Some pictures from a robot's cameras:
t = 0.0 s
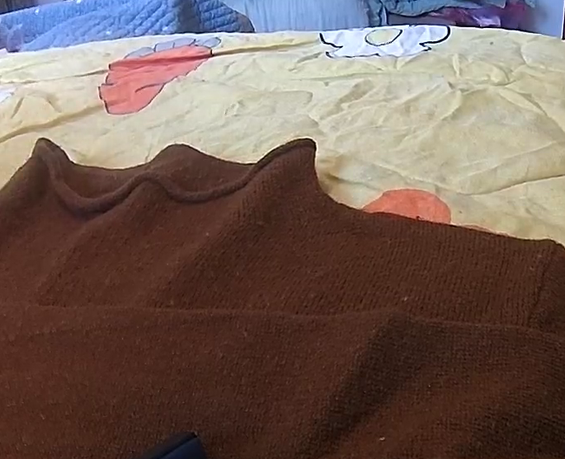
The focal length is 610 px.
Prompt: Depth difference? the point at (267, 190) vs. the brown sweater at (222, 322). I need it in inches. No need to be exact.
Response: 3 inches

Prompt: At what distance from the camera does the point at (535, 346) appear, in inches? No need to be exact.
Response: 6 inches

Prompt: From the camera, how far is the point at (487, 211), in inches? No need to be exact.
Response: 9 inches

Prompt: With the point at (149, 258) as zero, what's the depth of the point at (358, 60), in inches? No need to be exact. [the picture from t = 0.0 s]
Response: 8 inches

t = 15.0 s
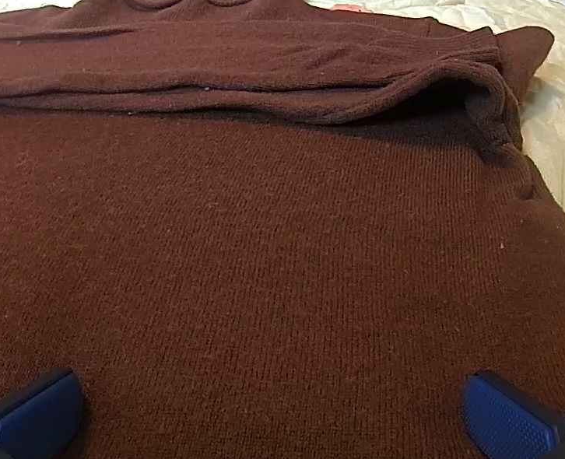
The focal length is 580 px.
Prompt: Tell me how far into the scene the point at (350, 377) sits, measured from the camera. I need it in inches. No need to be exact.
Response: 6 inches

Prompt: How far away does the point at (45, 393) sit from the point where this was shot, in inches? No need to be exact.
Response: 4 inches

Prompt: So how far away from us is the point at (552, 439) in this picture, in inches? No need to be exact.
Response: 3 inches

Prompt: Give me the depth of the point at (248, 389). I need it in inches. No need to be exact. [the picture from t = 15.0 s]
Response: 6 inches

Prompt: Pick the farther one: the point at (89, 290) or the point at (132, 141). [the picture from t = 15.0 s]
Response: the point at (132, 141)

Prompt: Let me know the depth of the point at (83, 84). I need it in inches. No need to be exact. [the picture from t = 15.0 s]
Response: 11 inches

